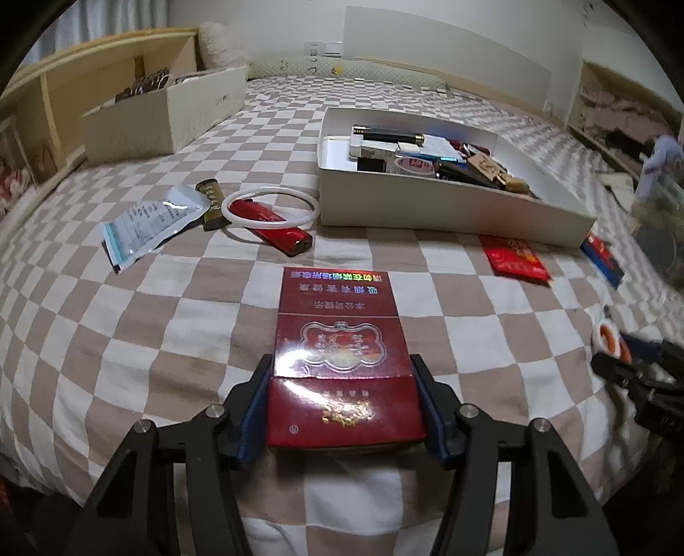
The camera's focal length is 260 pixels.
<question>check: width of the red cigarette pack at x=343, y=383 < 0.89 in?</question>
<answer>no</answer>
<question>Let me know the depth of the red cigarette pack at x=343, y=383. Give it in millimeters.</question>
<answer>roughly 93 mm</answer>
